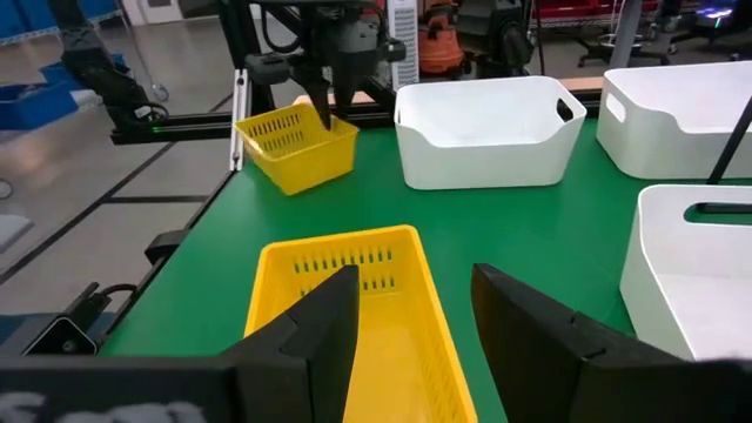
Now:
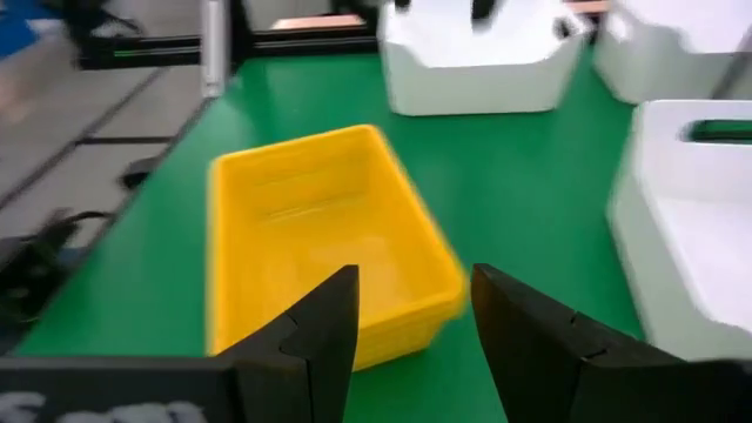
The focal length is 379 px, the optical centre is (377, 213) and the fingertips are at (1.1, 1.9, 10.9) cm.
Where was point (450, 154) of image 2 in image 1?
[462, 227]
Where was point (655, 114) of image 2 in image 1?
[650, 197]
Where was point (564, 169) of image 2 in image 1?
[573, 241]
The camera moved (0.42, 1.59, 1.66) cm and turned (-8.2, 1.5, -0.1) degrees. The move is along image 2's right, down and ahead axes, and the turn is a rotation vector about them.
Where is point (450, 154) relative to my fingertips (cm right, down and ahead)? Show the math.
In image 1: (462, 227)
Lens distortion: small
Without the rotation = (462, 227) rotated by (8.2, -1.5, 0.1) degrees = (452, 173)
Shift in y = 173 - 154 = 19 px
Pixels from centre = 173 - 213 = -40 px
Depth = (focal length * move down - pixels from centre * move ahead) / shift = (379 * 1.59 - (-40) * 1.66) / 19 = (602.61 - (-66.4)) / 19 = 669.01 / 19 = 35.2 cm
Right of the camera = (x - centre x) * depth / focal length = (450 - 377) * 35.2 / 379 = 6.8 cm
Down from the camera = (y - centre y) * depth / focal length = (154 - 213) * 35.2 / 379 = -5.5 cm
Offset = (right, down, depth) - fingertips = (6.8, -5.5, 35.2) - (1.1, 1.9, 10.9) = (5.7, -7.4, 24.3) cm
Is that point where the fingertips would close? no
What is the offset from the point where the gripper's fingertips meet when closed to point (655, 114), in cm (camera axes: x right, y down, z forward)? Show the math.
In image 1: (650, 197)
Lens distortion: small
Without the rotation = (650, 197) rotated by (8.2, -1.5, 0.1) degrees = (640, 143)
Shift in y = 143 - 114 = 29 px
Pixels from centre = 143 - 213 = -70 px
Depth = (focal length * move down - pixels from centre * move ahead) / shift = (379 * 1.59 - (-70) * 1.66) / 29 = (602.61 - (-116.2)) / 29 = 718.81 / 29 = 24.8 cm
Right of the camera ≈ 18.4 cm
Down from the camera ≈ -6.6 cm
Offset = (right, down, depth) - fingertips = (18.4, -6.6, 24.8) - (1.1, 1.9, 10.9) = (17.3, -8.5, 13.9) cm
Is that point where the fingertips would close? no
